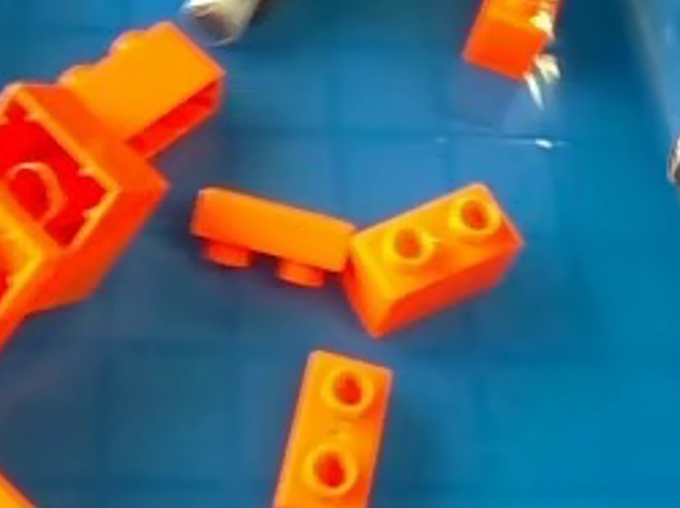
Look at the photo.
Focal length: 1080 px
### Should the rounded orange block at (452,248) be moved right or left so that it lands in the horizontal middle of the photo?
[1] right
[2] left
[2] left

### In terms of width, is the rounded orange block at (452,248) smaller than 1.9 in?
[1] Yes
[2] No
[1] Yes

